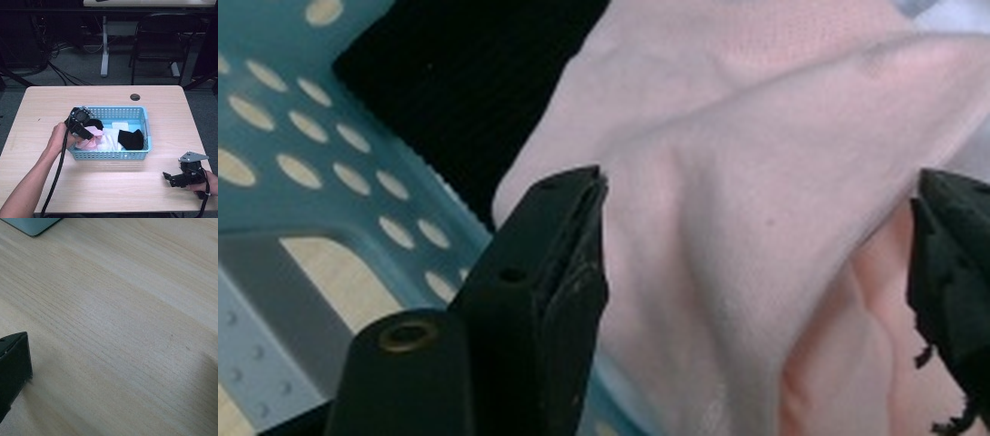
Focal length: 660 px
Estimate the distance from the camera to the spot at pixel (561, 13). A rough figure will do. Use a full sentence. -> The spot at pixel (561, 13) has a depth from the camera of 17 cm.
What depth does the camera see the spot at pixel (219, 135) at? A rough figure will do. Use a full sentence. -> The spot at pixel (219, 135) is at a depth of 12 cm.
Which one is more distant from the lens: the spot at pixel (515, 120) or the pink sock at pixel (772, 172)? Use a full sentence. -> Comparing the spot at pixel (515, 120) with the pink sock at pixel (772, 172), the object at greater depth is the spot at pixel (515, 120).
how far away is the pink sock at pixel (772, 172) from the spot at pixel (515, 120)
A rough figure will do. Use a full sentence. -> In the real scene, the spot at pixel (515, 120) and the pink sock at pixel (772, 172) are separated by 8 cm, point to point.
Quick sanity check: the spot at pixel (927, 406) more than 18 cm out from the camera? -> no
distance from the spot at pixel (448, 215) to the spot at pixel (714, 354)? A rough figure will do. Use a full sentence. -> The 3D distance between the spot at pixel (448, 215) and the spot at pixel (714, 354) comes to 8 cm.
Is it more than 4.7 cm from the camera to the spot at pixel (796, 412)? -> yes
